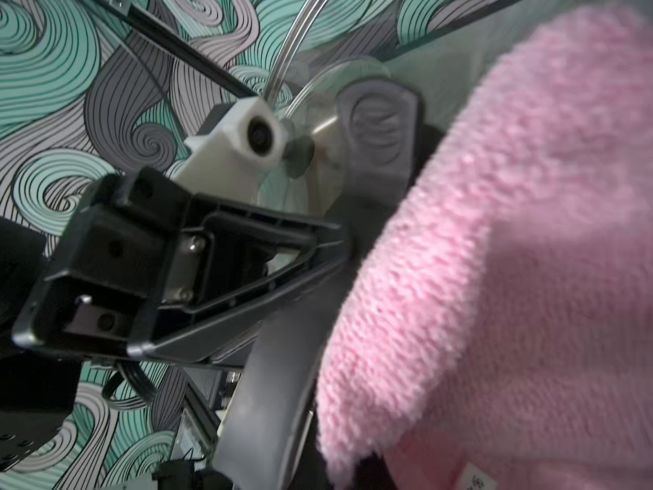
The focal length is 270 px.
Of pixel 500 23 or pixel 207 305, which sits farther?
pixel 500 23

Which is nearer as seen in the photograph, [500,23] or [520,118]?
[520,118]

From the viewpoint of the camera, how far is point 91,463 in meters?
0.645

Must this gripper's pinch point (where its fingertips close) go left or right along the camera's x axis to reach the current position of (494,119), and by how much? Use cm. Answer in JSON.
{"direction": "right", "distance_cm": 2.6}

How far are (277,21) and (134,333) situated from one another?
0.610 m

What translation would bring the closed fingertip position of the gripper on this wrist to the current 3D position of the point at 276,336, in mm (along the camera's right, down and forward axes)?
(-23, -17, 10)

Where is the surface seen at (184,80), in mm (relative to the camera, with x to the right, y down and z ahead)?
(-357, -386, 704)

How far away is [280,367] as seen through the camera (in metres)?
0.100

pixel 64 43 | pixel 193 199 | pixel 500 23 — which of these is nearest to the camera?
pixel 193 199

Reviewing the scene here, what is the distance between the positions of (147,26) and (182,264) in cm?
76.9

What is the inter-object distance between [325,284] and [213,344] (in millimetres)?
53

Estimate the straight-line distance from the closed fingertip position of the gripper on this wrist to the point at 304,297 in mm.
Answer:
35

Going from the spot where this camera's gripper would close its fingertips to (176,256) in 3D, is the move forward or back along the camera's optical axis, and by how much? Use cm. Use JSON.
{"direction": "forward", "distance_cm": 2.1}

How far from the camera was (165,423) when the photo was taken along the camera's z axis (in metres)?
0.739

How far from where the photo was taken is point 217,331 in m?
0.109

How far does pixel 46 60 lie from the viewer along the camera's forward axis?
547 mm

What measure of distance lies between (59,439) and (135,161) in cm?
57.9

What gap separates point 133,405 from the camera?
2.250 ft

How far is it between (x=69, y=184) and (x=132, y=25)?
349 mm

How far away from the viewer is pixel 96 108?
60.2cm

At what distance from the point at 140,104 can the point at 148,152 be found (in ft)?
0.325

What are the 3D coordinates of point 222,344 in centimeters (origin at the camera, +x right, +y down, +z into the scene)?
(-4.3, 3.8, 11.6)

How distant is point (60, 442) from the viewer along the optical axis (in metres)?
0.607

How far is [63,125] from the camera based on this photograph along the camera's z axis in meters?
0.572

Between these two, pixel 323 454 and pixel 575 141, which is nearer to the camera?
pixel 575 141

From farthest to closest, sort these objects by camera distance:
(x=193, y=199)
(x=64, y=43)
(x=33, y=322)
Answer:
(x=64, y=43) > (x=193, y=199) > (x=33, y=322)

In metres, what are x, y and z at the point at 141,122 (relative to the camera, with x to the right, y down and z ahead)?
(-0.430, -0.266, 0.655)
